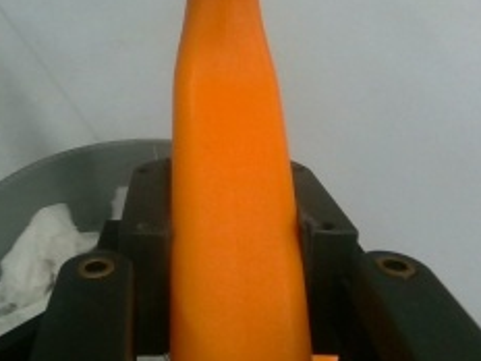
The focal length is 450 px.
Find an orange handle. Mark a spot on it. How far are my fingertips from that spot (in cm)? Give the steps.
Where the fingertips would meet: pixel (213, 196), depth ≈ 11.2 cm
Orange handle: pixel (241, 328), depth ≈ 7.1 cm
Ahead = object depth - fingertip depth = 7.1 - 11.2 = -4.1 cm
Right of the fingertips ≈ 0.1 cm
Down from the fingertips ≈ 1.9 cm
Distance = √(ahead² + right² + down²) = √((-4.1)² + 0.1² + 1.9²) = 4.5 cm
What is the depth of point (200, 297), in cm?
7.4
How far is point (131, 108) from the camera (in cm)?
24.8
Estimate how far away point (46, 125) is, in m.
0.24
